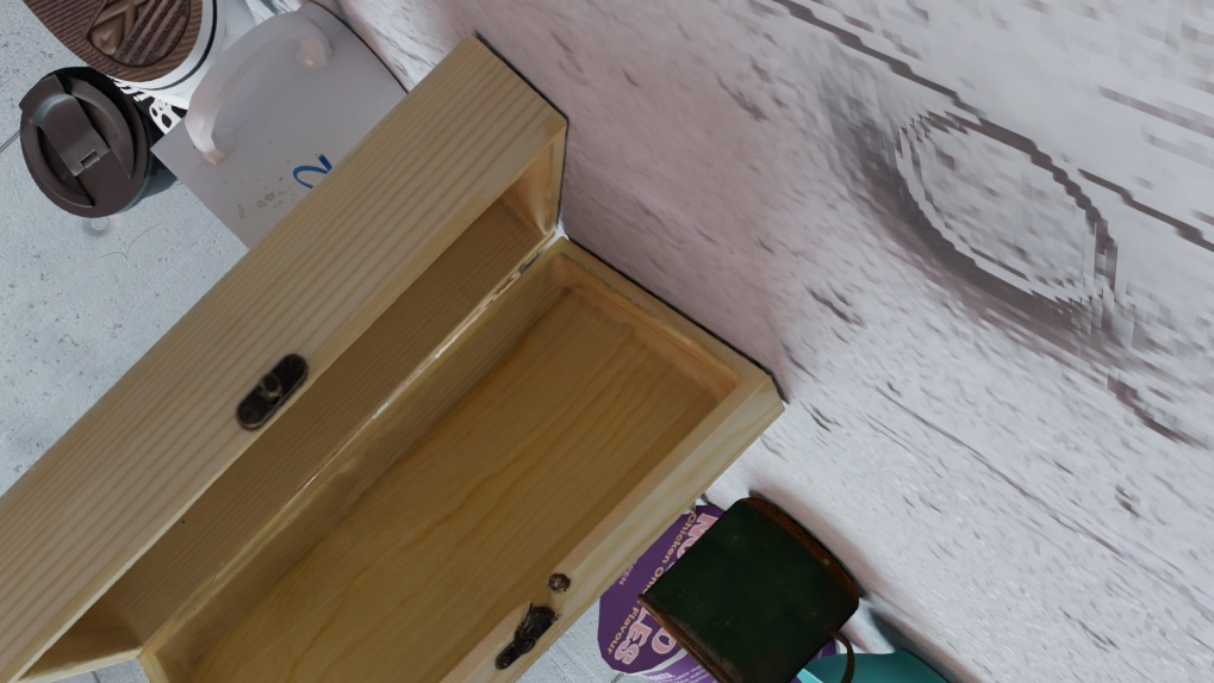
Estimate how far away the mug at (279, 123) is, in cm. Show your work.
Edge pixels: (193, 195), (355, 33)
Physical size: about 10.2 cm
Size in the image = sqrt((355 - 193)^2 + (195 - 33)^2) = 229 px
Focal length: about 1090 px
Depth = focal length * physical size / size in the image = 1090 * 10.2 / 229 = 48.6 cm
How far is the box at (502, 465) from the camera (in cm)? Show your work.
Edge pixels: (359, 501), (686, 425)
Physical size: about 21.5 cm
Size in the image = sqrt((686 - 359)^2 + (501 - 425)^2) = 336 px
Depth = focal length * physical size / size in the image = 1090 * 21.5 / 336 = 69.7 cm
